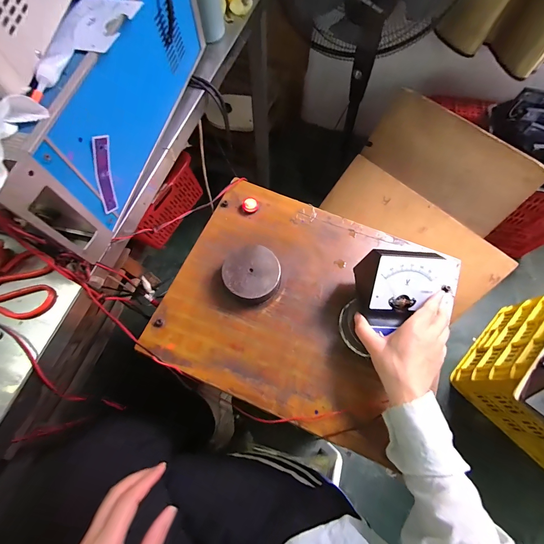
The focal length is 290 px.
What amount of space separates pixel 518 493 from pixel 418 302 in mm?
1058

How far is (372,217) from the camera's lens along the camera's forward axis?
106.3 centimetres

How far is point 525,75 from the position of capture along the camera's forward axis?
31.17 inches

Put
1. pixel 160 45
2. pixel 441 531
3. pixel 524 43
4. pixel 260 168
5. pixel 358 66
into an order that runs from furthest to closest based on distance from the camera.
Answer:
pixel 260 168 > pixel 358 66 > pixel 524 43 > pixel 160 45 > pixel 441 531

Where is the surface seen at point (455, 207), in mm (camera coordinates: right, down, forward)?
(593, -209, 935)

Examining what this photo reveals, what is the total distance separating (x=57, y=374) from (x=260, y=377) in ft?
2.13

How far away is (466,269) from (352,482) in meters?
0.78

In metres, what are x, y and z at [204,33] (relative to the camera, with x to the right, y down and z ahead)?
(-0.121, -0.430, 0.522)

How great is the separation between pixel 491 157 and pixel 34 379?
3.739 ft

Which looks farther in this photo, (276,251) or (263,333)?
(276,251)

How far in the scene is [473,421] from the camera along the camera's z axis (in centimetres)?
104.2

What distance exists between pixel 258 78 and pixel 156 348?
2.655 ft

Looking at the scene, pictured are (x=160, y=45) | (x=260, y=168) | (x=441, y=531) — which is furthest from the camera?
(x=260, y=168)

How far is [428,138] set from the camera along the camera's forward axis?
0.92m

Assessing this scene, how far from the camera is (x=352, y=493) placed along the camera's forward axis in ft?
3.02

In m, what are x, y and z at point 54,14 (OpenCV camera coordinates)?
(-0.230, -0.273, 0.306)

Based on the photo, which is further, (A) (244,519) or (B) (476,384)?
(B) (476,384)

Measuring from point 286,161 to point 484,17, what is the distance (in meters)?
0.90

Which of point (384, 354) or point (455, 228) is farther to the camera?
point (455, 228)

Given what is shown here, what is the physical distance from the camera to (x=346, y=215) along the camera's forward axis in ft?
3.62

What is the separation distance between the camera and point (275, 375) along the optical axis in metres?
0.44

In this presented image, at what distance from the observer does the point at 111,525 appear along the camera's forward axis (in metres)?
0.27

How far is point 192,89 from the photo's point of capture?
0.51 meters
